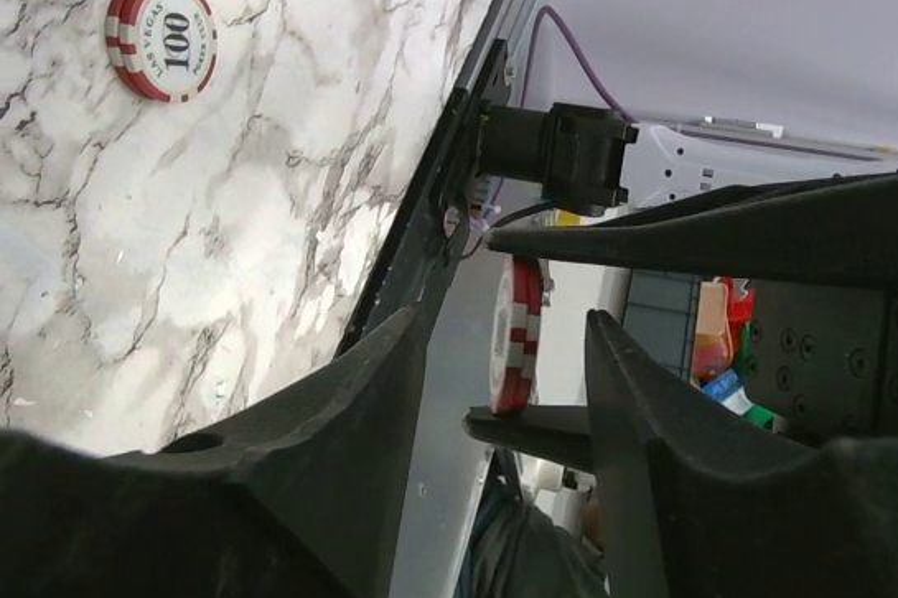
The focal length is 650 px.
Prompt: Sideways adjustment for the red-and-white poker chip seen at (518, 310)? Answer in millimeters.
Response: Right 3mm

